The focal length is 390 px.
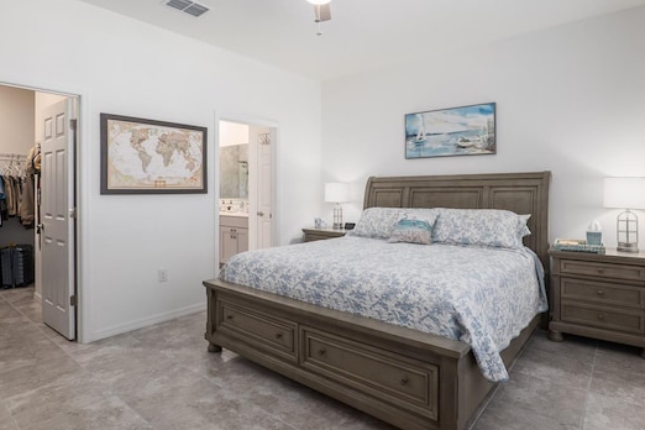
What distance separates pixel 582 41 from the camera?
343cm

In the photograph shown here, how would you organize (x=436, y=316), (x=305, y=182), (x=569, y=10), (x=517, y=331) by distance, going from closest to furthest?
(x=436, y=316)
(x=517, y=331)
(x=569, y=10)
(x=305, y=182)

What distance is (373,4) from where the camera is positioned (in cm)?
317

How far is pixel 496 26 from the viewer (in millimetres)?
3577

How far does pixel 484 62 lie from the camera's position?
157 inches

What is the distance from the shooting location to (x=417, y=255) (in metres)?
2.94

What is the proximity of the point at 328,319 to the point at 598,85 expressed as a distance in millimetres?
3206

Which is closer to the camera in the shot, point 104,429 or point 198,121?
point 104,429

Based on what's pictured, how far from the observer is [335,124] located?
17.7 feet

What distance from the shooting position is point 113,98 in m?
3.49

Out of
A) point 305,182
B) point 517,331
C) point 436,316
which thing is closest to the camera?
point 436,316

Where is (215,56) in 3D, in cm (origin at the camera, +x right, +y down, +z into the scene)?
(-115, -171, 421)

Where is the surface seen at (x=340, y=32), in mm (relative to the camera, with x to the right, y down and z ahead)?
(178, -1785, 3755)

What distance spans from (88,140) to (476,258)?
3.26 meters

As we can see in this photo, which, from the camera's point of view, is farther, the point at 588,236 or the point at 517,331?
the point at 588,236

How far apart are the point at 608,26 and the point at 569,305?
2.47 m

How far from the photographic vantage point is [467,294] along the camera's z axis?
203cm

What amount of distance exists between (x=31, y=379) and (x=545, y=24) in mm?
5033

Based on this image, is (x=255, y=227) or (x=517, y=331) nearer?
(x=517, y=331)

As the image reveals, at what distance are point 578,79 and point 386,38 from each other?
1860mm

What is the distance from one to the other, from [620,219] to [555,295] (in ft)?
3.00

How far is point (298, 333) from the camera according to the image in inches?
99.4

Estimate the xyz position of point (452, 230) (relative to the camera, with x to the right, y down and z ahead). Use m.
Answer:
(1.21, 0.14, 3.57)
